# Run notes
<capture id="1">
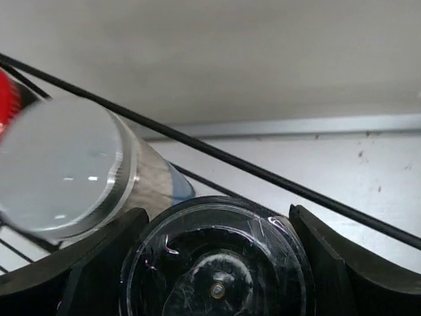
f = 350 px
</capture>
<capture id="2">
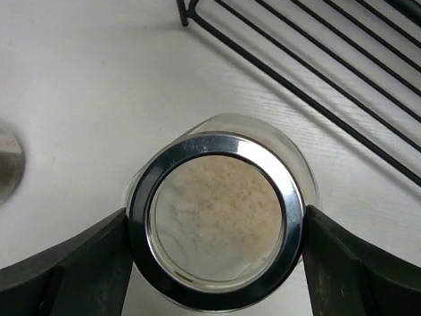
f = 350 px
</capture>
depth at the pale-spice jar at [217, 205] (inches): 5.7
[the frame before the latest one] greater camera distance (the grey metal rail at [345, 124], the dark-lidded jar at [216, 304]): grey metal rail
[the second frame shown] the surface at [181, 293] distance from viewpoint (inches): 5.4
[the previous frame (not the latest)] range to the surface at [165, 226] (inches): 4.5
